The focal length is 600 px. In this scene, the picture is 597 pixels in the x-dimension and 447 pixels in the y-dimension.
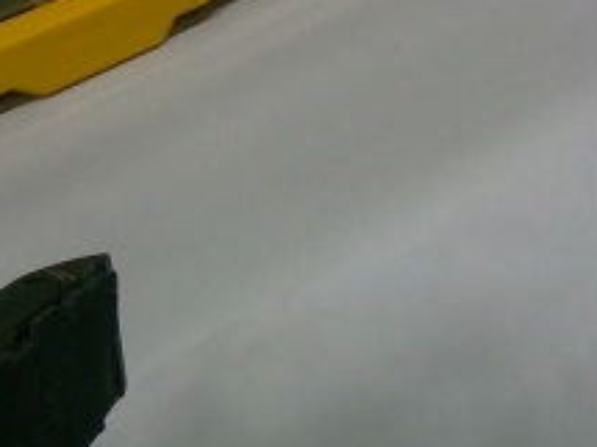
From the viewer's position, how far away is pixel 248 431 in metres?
0.141

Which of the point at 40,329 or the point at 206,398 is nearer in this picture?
the point at 40,329

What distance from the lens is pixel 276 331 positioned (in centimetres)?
15.7

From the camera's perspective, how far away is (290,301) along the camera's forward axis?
16.2cm

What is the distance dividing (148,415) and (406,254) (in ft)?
0.258

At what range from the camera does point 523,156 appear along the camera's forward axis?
183 millimetres

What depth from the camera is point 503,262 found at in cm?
16.0

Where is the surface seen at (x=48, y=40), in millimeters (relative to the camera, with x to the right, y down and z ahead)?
(-86, -63, 223)

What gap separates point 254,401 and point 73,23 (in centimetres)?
15.3

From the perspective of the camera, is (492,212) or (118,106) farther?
(118,106)

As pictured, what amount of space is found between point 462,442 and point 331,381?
0.034 metres

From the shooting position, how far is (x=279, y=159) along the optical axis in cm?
19.7

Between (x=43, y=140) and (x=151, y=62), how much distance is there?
5.0cm

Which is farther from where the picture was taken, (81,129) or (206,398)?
(81,129)

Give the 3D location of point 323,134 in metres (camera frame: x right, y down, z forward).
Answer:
(0.009, -0.029, 0.202)

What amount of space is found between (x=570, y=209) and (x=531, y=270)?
25mm

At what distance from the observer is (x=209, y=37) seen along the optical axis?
245 millimetres

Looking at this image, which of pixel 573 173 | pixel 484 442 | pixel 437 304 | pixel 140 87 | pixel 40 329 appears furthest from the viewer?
pixel 140 87

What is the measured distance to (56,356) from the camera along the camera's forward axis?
0.076 m

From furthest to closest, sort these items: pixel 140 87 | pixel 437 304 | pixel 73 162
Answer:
pixel 140 87, pixel 73 162, pixel 437 304

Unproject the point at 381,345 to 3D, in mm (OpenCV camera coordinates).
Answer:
(21, 31, 149)

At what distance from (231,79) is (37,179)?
7.4 centimetres

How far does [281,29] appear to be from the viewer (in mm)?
242
